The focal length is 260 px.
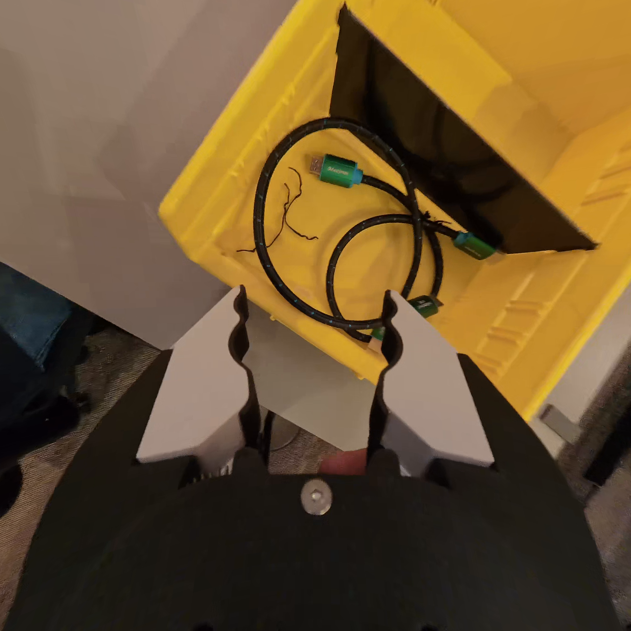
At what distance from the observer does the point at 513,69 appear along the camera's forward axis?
0.730ft

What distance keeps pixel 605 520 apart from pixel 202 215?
190.8cm

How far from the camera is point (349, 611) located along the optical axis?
38mm

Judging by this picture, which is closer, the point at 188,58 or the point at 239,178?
the point at 239,178

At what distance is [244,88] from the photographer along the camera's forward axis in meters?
0.114

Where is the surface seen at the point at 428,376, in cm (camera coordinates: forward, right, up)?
(8.1, 3.5, -1.9)

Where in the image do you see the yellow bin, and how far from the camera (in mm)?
[218,218], 157 mm

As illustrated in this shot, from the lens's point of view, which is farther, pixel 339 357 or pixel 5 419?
pixel 5 419

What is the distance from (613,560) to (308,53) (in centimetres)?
207.8

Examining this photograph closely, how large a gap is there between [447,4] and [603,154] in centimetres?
16.9

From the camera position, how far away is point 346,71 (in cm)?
16.3

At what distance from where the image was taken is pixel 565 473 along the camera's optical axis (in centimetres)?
109.7

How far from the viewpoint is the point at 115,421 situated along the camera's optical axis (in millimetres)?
67

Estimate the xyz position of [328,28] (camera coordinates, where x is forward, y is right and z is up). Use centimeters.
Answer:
(13.5, 0.7, 14.6)

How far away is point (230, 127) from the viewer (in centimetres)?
11.7

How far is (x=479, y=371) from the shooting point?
8.3 centimetres

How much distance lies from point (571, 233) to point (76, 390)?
1189mm

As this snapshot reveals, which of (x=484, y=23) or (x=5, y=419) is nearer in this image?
(x=484, y=23)
